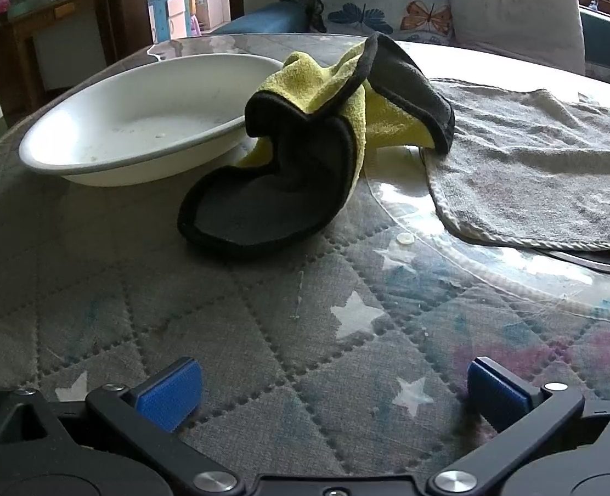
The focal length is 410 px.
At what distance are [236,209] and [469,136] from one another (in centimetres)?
19.3

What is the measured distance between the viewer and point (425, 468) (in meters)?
0.118

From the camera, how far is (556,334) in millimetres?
154

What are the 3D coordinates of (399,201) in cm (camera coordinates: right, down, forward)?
(5.4, -2.7, 23.1)

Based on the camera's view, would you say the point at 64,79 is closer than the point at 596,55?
No

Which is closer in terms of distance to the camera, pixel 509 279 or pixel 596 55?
pixel 509 279

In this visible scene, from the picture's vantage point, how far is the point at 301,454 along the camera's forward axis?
126 millimetres

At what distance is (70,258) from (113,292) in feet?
0.159

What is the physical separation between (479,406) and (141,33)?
2.569 m

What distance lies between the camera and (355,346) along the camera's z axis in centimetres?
15.9

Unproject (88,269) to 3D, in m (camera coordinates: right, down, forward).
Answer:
(-0.117, 0.010, 0.201)

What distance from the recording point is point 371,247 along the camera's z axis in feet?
0.664

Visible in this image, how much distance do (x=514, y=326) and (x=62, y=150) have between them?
1.042ft

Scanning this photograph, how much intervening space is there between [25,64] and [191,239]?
6.496ft

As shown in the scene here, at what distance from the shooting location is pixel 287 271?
7.56 inches

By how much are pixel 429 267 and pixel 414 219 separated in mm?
38

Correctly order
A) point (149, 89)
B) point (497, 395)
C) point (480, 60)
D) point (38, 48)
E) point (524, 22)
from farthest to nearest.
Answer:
point (38, 48), point (524, 22), point (480, 60), point (149, 89), point (497, 395)

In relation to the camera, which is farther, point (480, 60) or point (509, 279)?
point (480, 60)

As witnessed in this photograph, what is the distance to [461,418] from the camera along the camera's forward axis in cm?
13.1

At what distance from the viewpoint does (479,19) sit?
135.4cm

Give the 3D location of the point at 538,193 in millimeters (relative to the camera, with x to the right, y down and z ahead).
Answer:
(151, -37, 235)

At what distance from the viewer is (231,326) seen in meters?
0.169

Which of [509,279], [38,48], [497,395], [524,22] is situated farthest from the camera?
[38,48]
